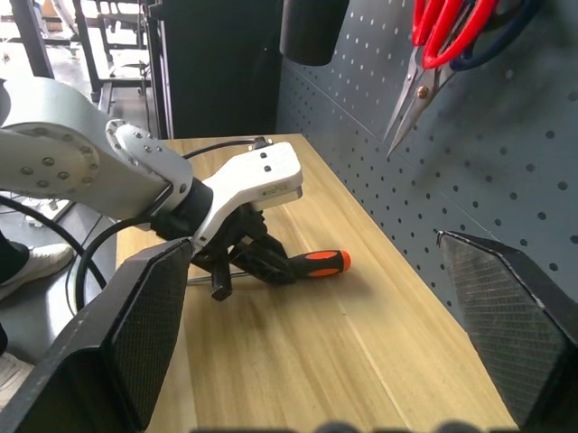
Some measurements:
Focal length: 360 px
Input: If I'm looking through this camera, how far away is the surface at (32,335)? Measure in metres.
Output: It's 0.915 meters away.
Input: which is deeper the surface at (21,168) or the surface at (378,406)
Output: The surface at (378,406) is further.
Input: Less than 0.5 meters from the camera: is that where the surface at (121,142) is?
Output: Yes
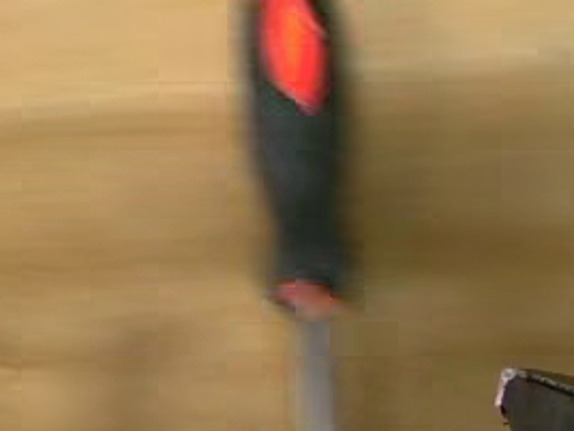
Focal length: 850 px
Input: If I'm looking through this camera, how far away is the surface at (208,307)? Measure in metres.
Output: It's 0.174 meters away.
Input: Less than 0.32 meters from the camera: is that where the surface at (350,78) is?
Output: Yes
